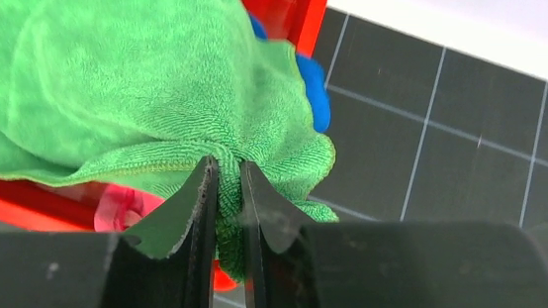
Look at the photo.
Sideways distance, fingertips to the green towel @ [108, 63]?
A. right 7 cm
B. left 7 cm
B

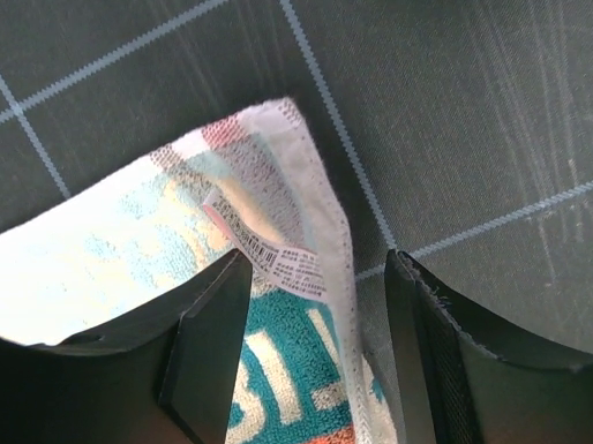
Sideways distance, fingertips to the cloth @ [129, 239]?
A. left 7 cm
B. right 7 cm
A

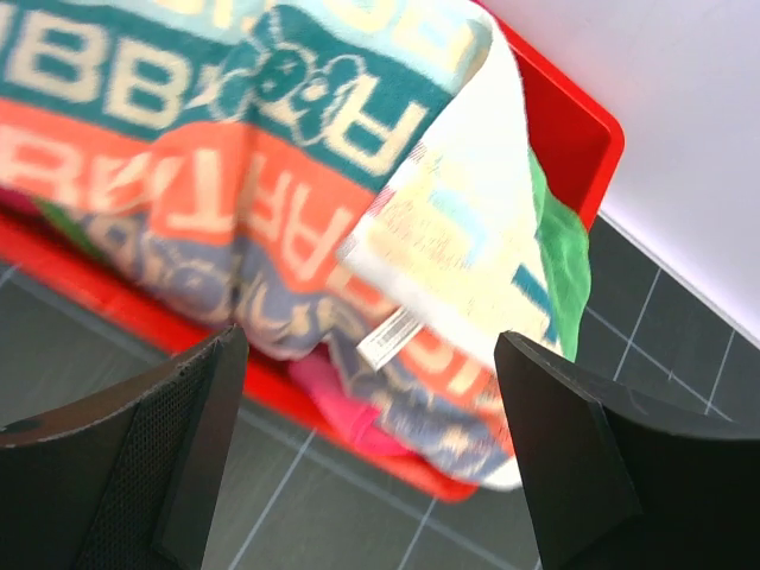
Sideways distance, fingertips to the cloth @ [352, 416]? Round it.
Left 1 cm

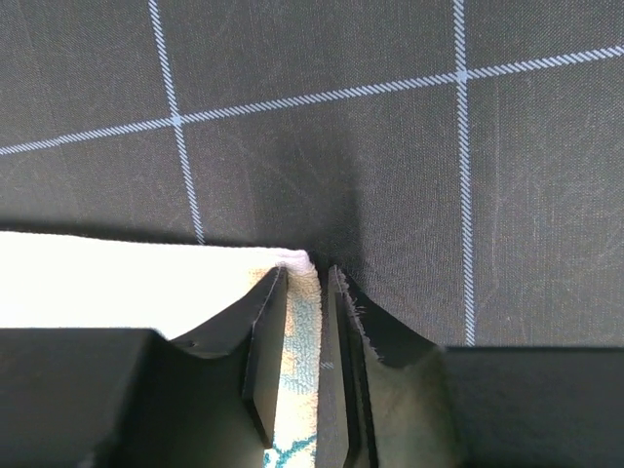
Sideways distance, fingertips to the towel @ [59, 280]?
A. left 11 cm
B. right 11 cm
A

